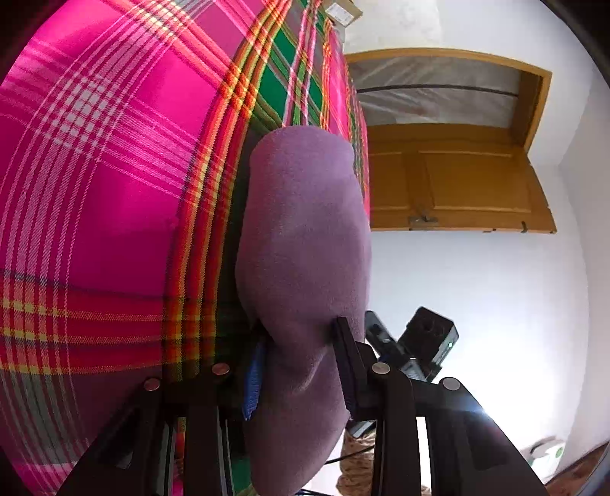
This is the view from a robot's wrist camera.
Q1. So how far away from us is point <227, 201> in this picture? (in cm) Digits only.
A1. 11.2

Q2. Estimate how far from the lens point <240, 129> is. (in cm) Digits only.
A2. 11.6

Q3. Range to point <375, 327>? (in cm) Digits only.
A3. 23.5

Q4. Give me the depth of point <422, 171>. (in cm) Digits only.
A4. 142.7

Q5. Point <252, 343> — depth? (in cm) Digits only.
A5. 9.8

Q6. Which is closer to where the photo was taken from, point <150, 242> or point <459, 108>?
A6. point <150, 242>

